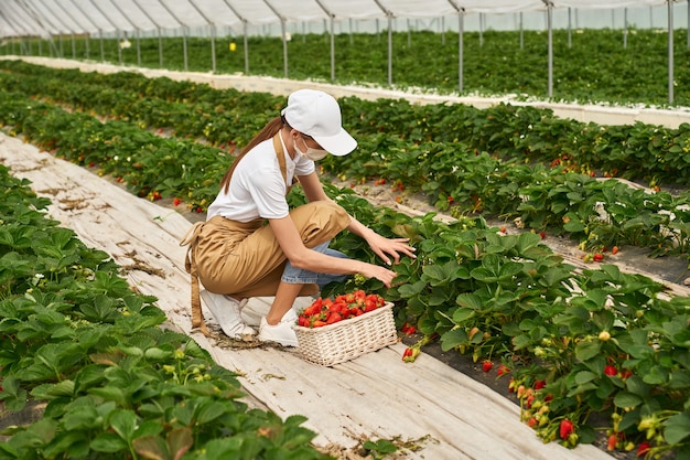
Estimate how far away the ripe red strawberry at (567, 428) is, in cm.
290.6
